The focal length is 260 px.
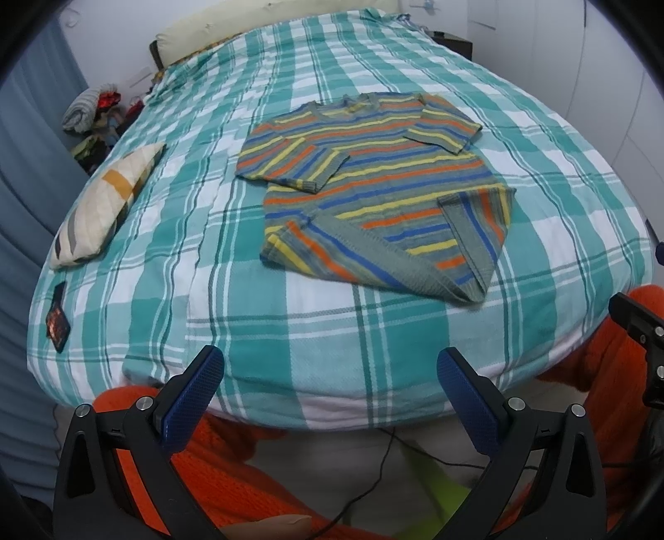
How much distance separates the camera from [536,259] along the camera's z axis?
0.845 ft

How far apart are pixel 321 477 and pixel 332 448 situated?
0.351ft

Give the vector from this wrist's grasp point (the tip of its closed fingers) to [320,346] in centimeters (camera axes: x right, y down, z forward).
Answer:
(-0.9, 4.2, 13.6)

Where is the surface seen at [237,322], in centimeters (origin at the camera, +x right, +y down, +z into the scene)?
(-10.6, 5.4, 28.0)

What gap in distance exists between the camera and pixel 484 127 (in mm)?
402

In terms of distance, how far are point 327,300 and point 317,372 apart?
8.0 cm

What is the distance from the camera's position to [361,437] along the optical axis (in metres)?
0.61

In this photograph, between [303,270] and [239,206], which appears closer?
[303,270]

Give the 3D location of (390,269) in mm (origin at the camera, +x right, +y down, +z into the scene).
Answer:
(66, -6, 269)

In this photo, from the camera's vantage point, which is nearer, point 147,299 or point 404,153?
point 147,299

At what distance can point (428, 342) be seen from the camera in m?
0.26

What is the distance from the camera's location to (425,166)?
1.167 feet

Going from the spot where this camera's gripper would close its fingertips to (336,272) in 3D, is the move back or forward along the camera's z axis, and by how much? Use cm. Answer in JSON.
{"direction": "forward", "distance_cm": 15.4}

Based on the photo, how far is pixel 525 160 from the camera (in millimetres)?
344

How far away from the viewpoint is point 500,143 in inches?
14.74

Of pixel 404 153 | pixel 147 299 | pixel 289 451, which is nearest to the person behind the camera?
pixel 147 299

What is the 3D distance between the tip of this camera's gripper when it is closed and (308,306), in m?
0.15

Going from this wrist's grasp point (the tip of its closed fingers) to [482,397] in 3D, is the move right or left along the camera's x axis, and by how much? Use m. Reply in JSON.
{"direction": "right", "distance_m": 0.053}

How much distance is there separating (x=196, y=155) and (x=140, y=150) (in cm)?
22.6

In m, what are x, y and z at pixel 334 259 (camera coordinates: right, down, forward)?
(0.007, -0.018, 0.289)

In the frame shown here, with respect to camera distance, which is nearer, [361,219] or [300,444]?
[361,219]

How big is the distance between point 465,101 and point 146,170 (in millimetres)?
834

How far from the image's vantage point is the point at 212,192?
407mm

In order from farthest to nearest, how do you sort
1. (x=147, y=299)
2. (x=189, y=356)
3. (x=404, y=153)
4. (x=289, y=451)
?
1. (x=289, y=451)
2. (x=404, y=153)
3. (x=147, y=299)
4. (x=189, y=356)

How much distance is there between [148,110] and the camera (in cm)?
101.4

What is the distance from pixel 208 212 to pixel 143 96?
201.4 cm

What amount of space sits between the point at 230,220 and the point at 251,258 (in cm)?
8.9
